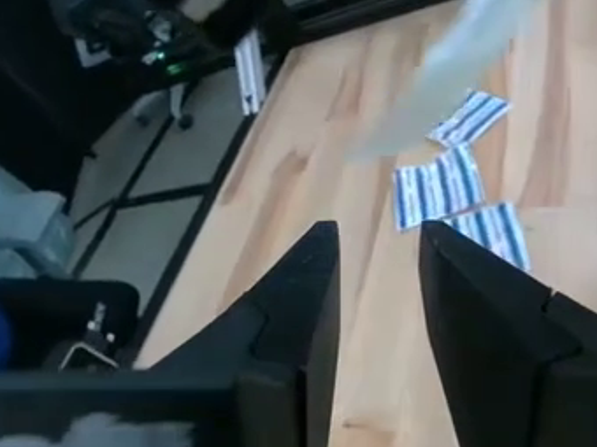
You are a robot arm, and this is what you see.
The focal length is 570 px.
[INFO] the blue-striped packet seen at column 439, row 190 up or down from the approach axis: Down
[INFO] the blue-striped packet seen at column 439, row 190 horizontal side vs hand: Right
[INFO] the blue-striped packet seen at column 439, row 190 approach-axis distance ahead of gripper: 27.5 centimeters
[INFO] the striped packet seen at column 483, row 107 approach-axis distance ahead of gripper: 33.2 centimeters
